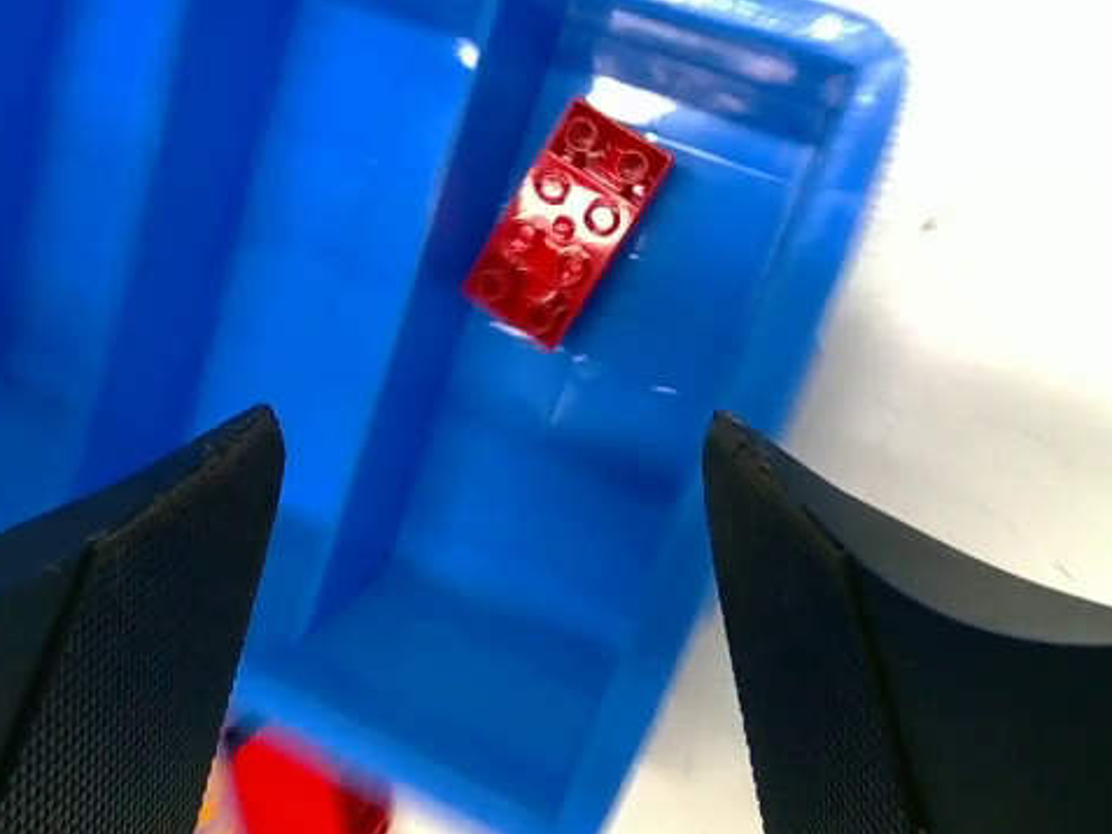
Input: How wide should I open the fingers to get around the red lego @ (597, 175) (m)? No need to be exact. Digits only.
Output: 0.03
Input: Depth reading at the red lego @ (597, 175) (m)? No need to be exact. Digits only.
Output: 0.26
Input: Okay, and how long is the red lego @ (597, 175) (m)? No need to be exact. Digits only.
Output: 0.06
